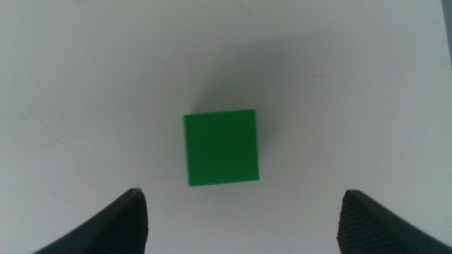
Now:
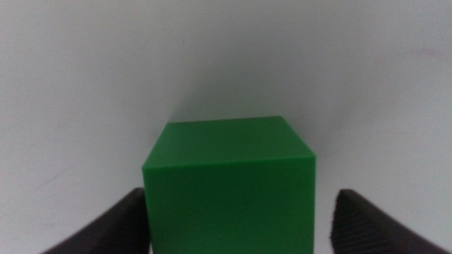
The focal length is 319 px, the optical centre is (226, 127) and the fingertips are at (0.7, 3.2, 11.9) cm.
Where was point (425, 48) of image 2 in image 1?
[319, 73]
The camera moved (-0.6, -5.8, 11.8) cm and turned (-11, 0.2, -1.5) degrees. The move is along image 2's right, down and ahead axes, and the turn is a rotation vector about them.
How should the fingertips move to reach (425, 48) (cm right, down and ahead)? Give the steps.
Same point in image 1: (319, 73)
Lens distortion: small
Corrected for the turn = (319, 73) rotated by (11, -0.2, 1.5) degrees = (325, 10)
Shift in x = 325 - 425 = -100 px
Pixels from centre = 325 - 226 = 99 px
Depth = (focal length · move right - pixels from centre · move ahead) / shift = (319 · (-0.6) - 99 · 11.8) / (-100) = (-191.4 - 1168.2) / (-100) = -1359.6 / (-100) = 13.6 cm
Right of the camera = (x - centre x) · depth / focal length = (425 - 226) · 13.6 / 319 = 8.5 cm
Down from the camera = (y - centre y) · depth / focal length = (48 - 127) · 13.6 / 319 = -3.4 cm
Offset = (right, down, depth) - fingertips = (8.5, -3.4, 13.6) - (0.7, 3.2, 11.9) = (7.8, -6.6, 1.7) cm
Between the fingers? no
